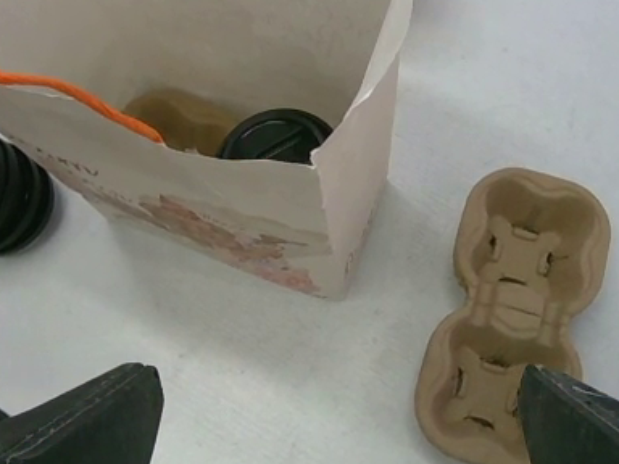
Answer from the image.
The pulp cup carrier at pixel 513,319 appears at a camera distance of 16.5 inches.
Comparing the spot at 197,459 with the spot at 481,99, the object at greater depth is the spot at 481,99.
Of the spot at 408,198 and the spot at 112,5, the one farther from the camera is the spot at 408,198.
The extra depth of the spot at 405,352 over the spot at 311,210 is 7.2 inches.
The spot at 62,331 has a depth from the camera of 19.7 inches.
